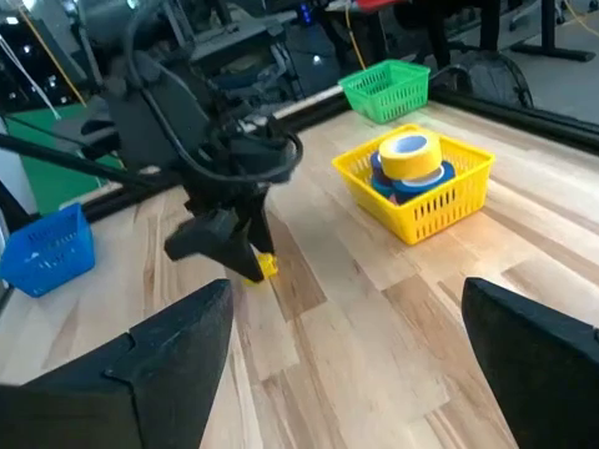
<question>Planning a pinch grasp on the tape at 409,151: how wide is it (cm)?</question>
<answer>5.7 centimeters</answer>
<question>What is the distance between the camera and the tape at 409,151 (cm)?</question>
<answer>41.1 centimeters</answer>
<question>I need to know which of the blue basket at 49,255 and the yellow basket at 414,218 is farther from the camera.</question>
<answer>the blue basket</answer>
